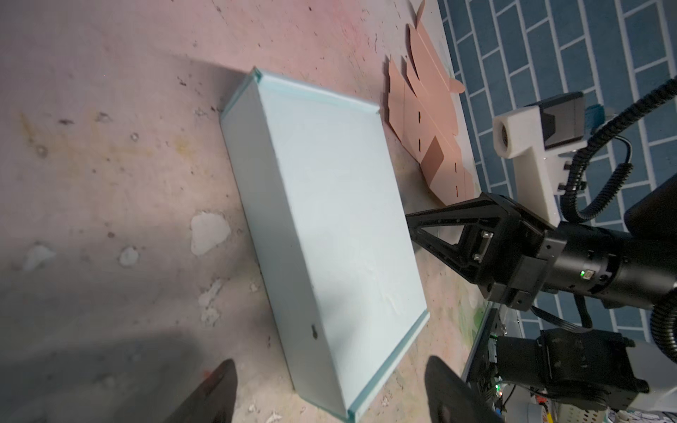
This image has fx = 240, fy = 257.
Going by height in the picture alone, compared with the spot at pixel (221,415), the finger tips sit higher.
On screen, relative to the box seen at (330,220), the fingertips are lower.
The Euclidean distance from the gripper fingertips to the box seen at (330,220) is 6 centimeters.
